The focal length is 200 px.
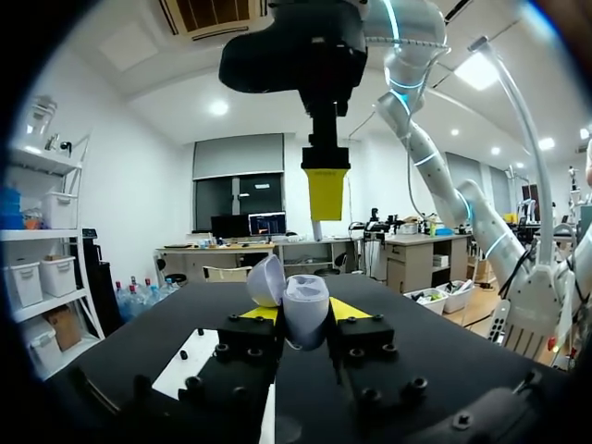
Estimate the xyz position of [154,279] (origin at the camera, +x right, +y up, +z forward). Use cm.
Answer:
(-200.0, -71.4, 193.7)

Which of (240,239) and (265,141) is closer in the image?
(240,239)

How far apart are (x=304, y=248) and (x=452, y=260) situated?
1984 millimetres

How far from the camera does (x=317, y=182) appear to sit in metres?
0.111

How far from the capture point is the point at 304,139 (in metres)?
2.998

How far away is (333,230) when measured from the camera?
2.972 meters

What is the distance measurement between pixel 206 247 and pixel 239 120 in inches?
70.00

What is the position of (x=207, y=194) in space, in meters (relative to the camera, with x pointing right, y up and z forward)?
(-1.606, 0.516, 2.908)

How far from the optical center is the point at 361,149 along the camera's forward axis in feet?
10.172

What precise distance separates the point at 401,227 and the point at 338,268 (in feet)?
3.726

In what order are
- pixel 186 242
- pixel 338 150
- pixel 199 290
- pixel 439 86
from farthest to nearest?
pixel 186 242, pixel 439 86, pixel 199 290, pixel 338 150

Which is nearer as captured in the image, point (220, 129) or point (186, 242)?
point (220, 129)

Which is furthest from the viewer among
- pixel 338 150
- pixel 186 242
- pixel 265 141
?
pixel 265 141

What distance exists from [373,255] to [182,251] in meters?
2.486

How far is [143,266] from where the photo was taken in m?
1.765

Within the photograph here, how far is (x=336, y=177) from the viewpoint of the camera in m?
0.107

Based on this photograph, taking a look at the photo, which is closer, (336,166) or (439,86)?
(336,166)

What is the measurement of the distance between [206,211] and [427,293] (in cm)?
321.4

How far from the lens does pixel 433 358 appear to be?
18.4 centimetres

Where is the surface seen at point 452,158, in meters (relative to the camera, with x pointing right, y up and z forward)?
(3.142, 1.432, 3.078)

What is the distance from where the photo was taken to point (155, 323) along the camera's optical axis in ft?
0.954

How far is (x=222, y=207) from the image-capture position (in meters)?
2.925

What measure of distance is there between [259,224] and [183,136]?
192.3 cm
